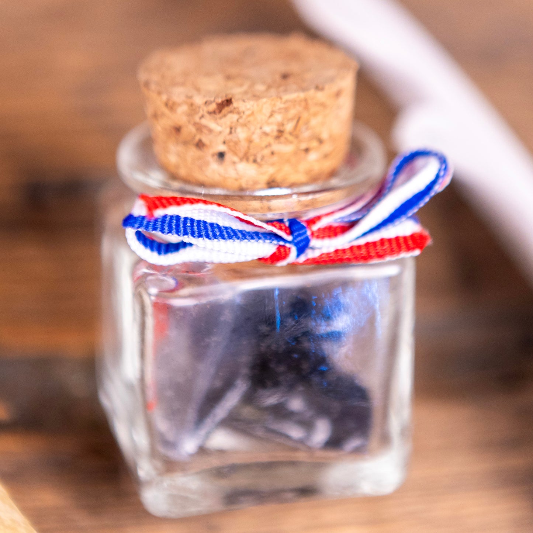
**Can you estimate how wide the cork stopper near column 250, row 110 actually is?**
About 25 mm, judging by the image.

**Is the glass jar near column 256, row 356 small enough across to fit a 20 mm opening? (Y/N)**
N.

**So how long's the red white and blue ribbon near column 293, row 238?**
40 mm, roughly.

**What's the z-distance of the red white and blue ribbon near column 293, row 238 from the camera?**
116 mm or so.

